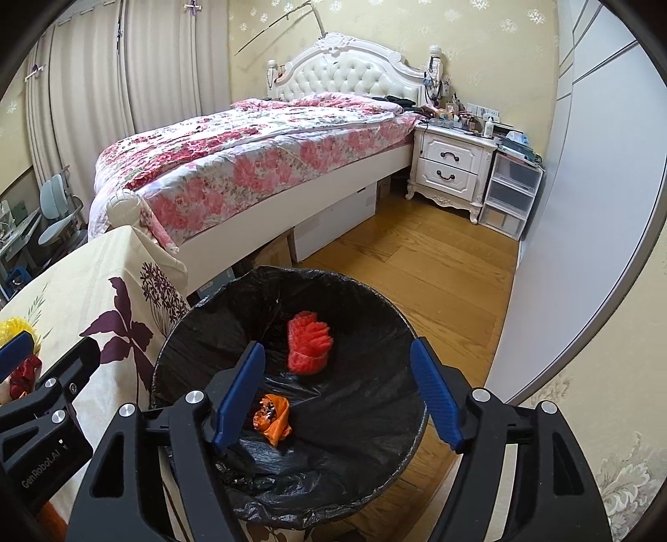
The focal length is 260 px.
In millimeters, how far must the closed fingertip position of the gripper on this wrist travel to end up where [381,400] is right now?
132

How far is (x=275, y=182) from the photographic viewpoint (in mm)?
802

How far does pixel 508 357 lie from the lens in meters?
0.611

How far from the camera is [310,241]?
1179 mm

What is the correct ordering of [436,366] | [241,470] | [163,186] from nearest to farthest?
1. [436,366]
2. [241,470]
3. [163,186]

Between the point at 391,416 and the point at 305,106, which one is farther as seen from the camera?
the point at 305,106

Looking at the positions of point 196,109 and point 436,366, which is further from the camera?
point 196,109

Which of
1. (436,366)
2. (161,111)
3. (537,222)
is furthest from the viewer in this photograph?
(161,111)

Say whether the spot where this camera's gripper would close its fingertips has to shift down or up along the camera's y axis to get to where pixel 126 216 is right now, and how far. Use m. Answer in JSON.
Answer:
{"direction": "up", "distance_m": 0.181}

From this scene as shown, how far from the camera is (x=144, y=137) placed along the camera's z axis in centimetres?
128.6

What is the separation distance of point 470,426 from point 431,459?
2.369 feet

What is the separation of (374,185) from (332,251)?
47.0 cm

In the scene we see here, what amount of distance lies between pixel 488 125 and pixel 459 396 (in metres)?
1.818

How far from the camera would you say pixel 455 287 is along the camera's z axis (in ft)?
3.513

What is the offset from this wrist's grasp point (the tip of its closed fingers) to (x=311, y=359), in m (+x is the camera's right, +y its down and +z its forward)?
(-0.032, 0.060, 0.172)

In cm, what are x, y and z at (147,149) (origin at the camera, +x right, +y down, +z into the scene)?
(-85.8, -59.3, 81.0)

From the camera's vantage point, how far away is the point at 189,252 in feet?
2.151

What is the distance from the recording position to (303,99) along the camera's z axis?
5.069 ft

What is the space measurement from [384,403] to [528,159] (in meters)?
1.549

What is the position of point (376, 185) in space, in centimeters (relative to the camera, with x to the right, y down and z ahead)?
(23.1, -55.0, 140.4)

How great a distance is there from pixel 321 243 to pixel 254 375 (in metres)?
1.177

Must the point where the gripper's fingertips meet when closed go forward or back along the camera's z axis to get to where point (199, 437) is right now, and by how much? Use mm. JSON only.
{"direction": "back", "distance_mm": 75}

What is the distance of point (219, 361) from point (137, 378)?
0.359 feet

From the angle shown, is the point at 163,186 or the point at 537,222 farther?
the point at 537,222

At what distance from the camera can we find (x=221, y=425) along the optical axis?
6.2 centimetres

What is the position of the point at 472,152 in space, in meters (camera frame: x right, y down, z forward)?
(0.810, -0.762, 1.229)

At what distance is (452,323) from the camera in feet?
3.035
